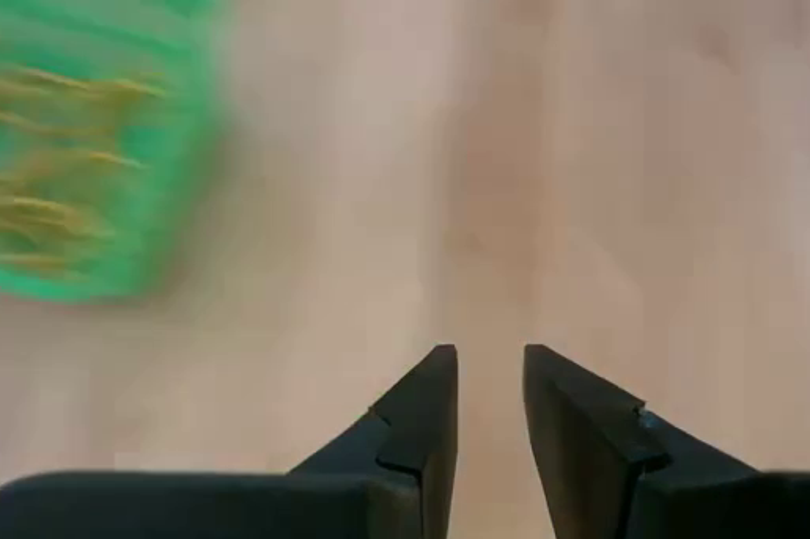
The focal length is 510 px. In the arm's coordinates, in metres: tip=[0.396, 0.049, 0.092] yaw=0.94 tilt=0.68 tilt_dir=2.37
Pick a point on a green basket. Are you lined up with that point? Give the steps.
Green basket: pixel (73, 38)
Where the gripper would land if lowered straight down: (446, 413)
Gap right in the picture ≈ -0.154 m
Gap up in the picture ≈ 0.144 m
Picture right, in the arm's axes = (cos(yaw), sin(yaw)) = (cos(0.94), sin(0.94)) = (0.590, 0.808)
Picture up, in the arm's axes = (-sin(yaw), cos(yaw)) = (-0.808, 0.590)
Move = gap right × picture right + gap up × picture up = -0.154 × (0.590, 0.808) + 0.144 × (-0.808, 0.590) = (-0.207, -0.039) m
Target = tip + move = (0.396, 0.049) + (-0.207, -0.039) = (0.189, 0.010) m
Length of the move = √((-0.207)² + (-0.039)²) = 0.211 m
Lined up (within 0.02 m)? 0.211 ≥ 0.02, so no
